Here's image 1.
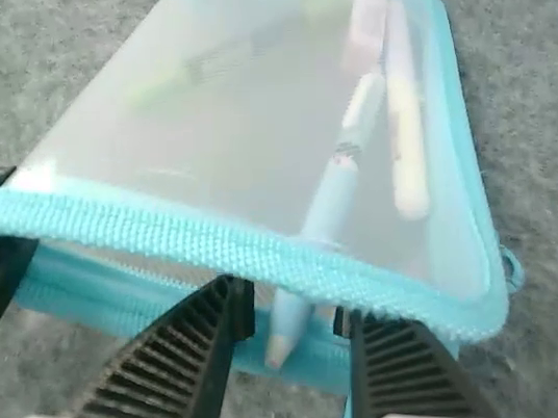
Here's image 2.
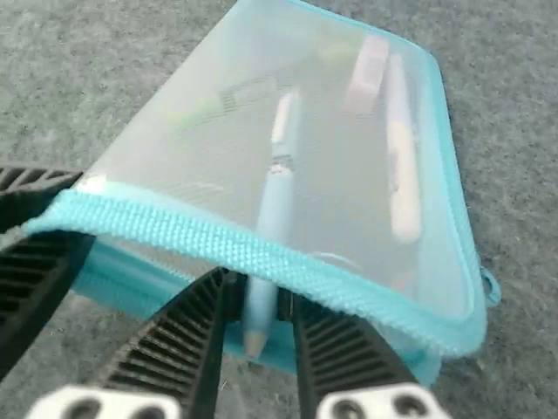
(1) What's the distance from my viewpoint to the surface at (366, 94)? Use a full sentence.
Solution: The camera's distance to the surface at (366, 94) comes out to 21.0 cm.
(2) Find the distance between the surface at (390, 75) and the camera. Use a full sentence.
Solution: From where the picture was taken, the surface at (390, 75) is about 21.9 cm away.
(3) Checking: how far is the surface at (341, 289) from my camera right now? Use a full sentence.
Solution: Judging by eye, the surface at (341, 289) is 9.8 cm from the camera.
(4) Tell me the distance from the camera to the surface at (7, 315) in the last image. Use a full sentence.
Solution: Seen from the camera, the surface at (7, 315) in the last image lies at a depth of 9.0 cm.
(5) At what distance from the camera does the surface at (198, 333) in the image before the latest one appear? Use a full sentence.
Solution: Seen from the camera, the surface at (198, 333) in the image before the latest one lies at a depth of 10.1 cm.
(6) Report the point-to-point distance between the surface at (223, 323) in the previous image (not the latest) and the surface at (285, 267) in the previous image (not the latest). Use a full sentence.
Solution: The Euclidean distance from the surface at (223, 323) in the previous image (not the latest) to the surface at (285, 267) in the previous image (not the latest) measures 2.1 cm.
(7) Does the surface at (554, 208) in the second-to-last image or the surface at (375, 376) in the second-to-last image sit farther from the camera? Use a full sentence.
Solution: Between the surface at (554, 208) in the second-to-last image and the surface at (375, 376) in the second-to-last image, the greater distance from the camera belongs to the surface at (554, 208) in the second-to-last image.
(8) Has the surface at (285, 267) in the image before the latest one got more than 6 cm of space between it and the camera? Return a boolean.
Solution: true
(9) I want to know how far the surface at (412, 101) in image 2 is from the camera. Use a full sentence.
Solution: Measured from the camera, the surface at (412, 101) in image 2 is 20.8 cm away.
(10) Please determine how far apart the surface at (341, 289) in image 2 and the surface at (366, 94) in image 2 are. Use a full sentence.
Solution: Going straight from the surface at (341, 289) in image 2 to the surface at (366, 94) in image 2 covers 14.1 cm.
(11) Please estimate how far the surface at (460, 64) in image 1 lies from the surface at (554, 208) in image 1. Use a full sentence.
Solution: The surface at (460, 64) in image 1 and the surface at (554, 208) in image 1 sit about 8.2 cm from each other.
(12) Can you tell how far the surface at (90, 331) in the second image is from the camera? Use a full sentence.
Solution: The surface at (90, 331) in the second image is at a depth of 18.0 cm.
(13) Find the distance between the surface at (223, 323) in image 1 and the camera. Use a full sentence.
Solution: The surface at (223, 323) in image 1 is at a depth of 10.7 cm.
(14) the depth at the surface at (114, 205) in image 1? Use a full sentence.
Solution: The camera sees the surface at (114, 205) in image 1 at a depth of 10.2 cm.
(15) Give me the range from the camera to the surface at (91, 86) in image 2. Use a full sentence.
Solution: The camera is separated from the surface at (91, 86) in image 2 by 22.7 cm.
